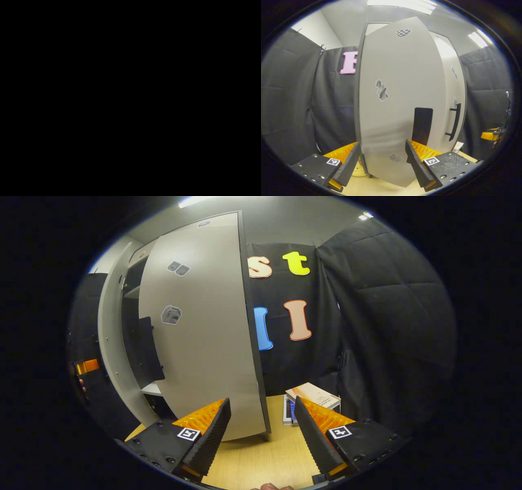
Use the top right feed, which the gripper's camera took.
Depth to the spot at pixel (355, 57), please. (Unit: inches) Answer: 34.1
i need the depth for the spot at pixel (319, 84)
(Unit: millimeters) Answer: 709
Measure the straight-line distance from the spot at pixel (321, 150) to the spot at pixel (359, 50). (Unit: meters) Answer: 1.224
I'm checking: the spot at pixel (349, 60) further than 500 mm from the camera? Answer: yes
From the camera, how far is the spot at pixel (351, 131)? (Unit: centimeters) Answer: 77.6
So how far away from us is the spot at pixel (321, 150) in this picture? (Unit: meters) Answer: 0.593
